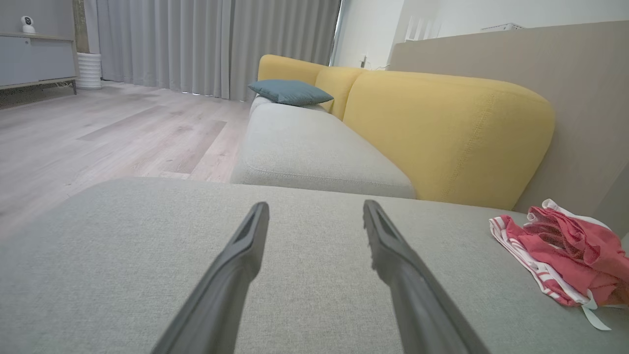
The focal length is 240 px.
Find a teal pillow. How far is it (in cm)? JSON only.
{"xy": [291, 92], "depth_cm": 163.9}
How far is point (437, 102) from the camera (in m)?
0.768
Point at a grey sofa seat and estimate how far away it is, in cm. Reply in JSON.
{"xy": [304, 153], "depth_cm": 72.6}
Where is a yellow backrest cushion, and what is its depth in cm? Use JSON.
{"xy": [459, 128], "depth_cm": 66.6}
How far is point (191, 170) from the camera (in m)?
1.248
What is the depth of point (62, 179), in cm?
96.8
